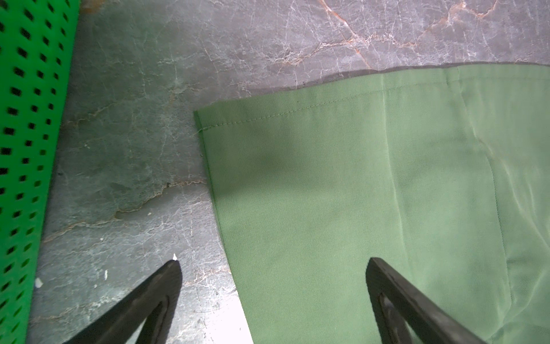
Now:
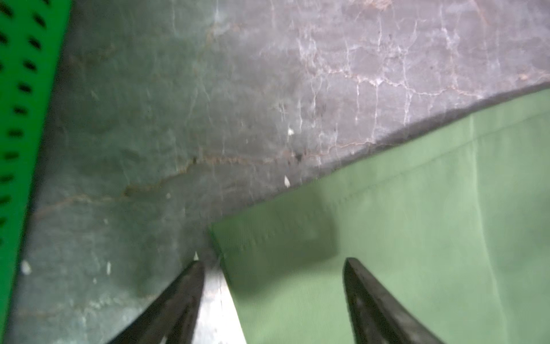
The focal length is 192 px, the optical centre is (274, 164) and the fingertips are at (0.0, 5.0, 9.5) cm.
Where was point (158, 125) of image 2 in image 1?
[138, 163]
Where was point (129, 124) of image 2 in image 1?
[115, 165]
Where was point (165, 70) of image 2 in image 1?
[140, 122]
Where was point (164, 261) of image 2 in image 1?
[150, 263]
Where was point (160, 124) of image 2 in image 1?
[139, 162]
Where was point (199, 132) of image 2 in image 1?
[169, 164]
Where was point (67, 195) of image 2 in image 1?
[69, 223]
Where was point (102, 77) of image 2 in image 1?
[92, 132]
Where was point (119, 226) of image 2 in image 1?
[112, 241]
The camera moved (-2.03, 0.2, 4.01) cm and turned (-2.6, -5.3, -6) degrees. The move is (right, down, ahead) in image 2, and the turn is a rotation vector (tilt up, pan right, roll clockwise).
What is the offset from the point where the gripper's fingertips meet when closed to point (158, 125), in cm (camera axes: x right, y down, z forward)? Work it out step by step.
Match in image 1: (138, 163)
Lens distortion: small, but non-square pixels can throw off triangulation
Depth ≈ 9.0 cm
Right of the camera = (x - centre x) * depth / focal length = (158 - 274) * 9.0 / 192 = -5.4 cm
Down from the camera = (y - centre y) * depth / focal length = (125 - 164) * 9.0 / 192 = -1.8 cm
From the fingertips = (right, down, depth) - fingertips = (-5.4, -1.8, 9.0) - (0.0, 5.0, 9.5) = (-5.4, -6.8, -0.5) cm
If I closed now, would that point be between the fingertips? no
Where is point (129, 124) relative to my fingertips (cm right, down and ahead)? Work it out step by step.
Match in image 1: (115, 165)
Lens distortion: small, but non-square pixels can throw off triangulation
Depth ≈ 8.8 cm
Right of the camera = (x - centre x) * depth / focal length = (129 - 274) * 8.8 / 192 = -6.6 cm
Down from the camera = (y - centre y) * depth / focal length = (124 - 164) * 8.8 / 192 = -1.8 cm
From the fingertips = (right, down, depth) - fingertips = (-6.6, -1.8, 8.8) - (0.0, 5.0, 9.5) = (-6.6, -6.8, -0.7) cm
If I closed now, would that point be between the fingertips? no
